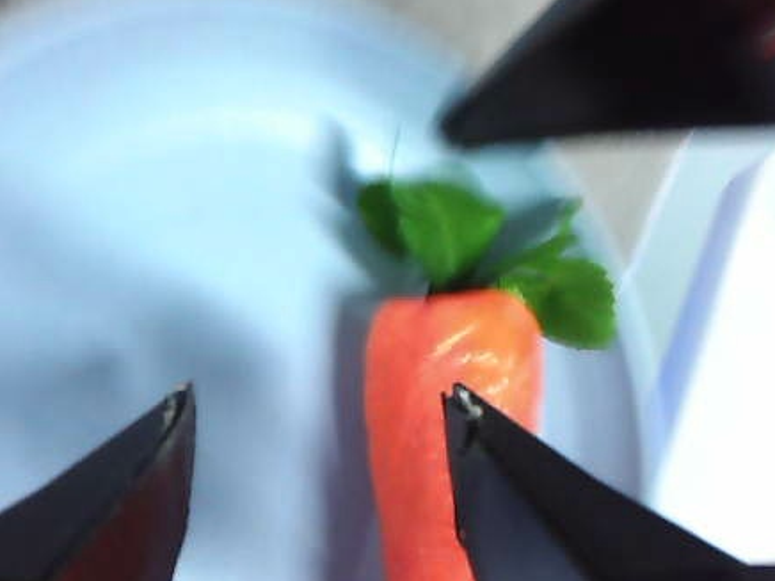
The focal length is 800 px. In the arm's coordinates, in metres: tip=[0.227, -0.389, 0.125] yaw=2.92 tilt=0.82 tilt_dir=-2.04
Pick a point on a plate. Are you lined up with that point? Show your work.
Plate: at (224, 270)
Spot straight below the gripper: (229, 495)
Offset right in the image ≈ -0.007 m
Offset up in the image ≈ 0.061 m
Image right, in the arm's axes = (cos(yaw), sin(yaw)) = (cos(2.92), sin(2.92)) = (-0.976, 0.220)
Image up, in the arm's axes = (-sin(yaw), cos(yaw)) = (-0.220, -0.976)
Move = offset right × image right + offset up × image up = -0.007 × (-0.976, 0.220) + 0.061 × (-0.220, -0.976) = (-0.007, -0.061) m
New position = tip + move = (0.227, -0.389) + (-0.007, -0.061) = (0.220, -0.450) m
Distance to move = √((-0.007)² + (-0.061)²) = 0.061 m
Lined up (within 0.02 m)? 0.061 ≥ 0.02, so no
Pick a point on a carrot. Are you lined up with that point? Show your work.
Carrot: at (473, 333)
Spot straight below the gripper: (229, 495)
Offset right in the image ≈ 0.053 m
Offset up in the image ≈ 0.036 m
Image right, in the arm's axes = (cos(yaw), sin(yaw)) = (cos(2.92), sin(2.92)) = (-0.976, 0.220)
Image up, in the arm's axes = (-sin(yaw), cos(yaw)) = (-0.220, -0.976)
Move = offset right × image right + offset up × image up = 0.053 × (-0.976, 0.220) + 0.036 × (-0.220, -0.976) = (-0.060, -0.023) m
New position = tip + move = (0.227, -0.389) + (-0.060, -0.023) = (0.167, -0.412) m
Distance to move = √((-0.060)² + (-0.023)²) = 0.064 m
Lined up (within 0.02 m)? 0.064 ≥ 0.02, so no
